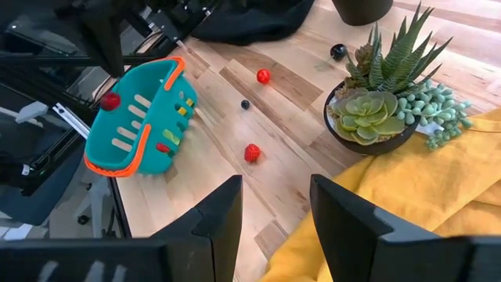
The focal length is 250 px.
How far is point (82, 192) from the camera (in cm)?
208.4
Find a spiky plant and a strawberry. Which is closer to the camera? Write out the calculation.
Spiky plant: at (389, 69), depth ≈ 24.6 cm
Strawberry: at (252, 153), depth ≈ 38.3 cm
Comparison: 24.6 < 38.3
Answer: spiky plant
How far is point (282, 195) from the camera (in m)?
0.347
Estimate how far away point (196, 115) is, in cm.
50.7
